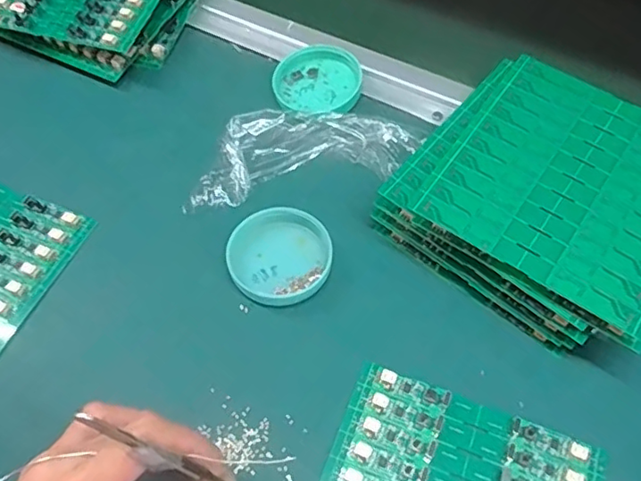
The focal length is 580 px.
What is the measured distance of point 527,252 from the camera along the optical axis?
31.1cm

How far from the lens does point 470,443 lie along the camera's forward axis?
310mm

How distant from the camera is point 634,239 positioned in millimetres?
313

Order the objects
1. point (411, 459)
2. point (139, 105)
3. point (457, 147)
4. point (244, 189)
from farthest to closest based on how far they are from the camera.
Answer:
point (139, 105) > point (244, 189) > point (457, 147) > point (411, 459)

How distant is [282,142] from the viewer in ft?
1.373

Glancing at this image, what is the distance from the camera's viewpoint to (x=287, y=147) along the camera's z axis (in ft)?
1.372

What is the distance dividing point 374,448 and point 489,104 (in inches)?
8.50

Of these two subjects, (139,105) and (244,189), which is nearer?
(244,189)

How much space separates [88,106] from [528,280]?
34.1cm

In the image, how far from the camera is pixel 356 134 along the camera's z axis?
16.30 inches

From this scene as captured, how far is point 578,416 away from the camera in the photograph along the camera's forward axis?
31.7cm

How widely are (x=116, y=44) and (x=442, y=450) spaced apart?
362 mm

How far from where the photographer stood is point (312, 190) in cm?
40.2

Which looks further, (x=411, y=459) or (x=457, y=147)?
(x=457, y=147)

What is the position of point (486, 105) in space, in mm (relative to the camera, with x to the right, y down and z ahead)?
(103, -84, 363)

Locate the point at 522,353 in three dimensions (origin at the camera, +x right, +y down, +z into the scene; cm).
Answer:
(11.7, 6.5, 33.7)

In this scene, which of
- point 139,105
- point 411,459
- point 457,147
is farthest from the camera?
point 139,105

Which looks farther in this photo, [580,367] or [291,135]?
[291,135]

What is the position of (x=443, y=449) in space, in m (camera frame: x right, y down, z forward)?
(0.065, 0.110, 0.307)

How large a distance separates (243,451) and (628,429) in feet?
0.680

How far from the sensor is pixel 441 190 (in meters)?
0.331

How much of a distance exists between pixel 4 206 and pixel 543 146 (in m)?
0.353

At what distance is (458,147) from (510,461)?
0.176m
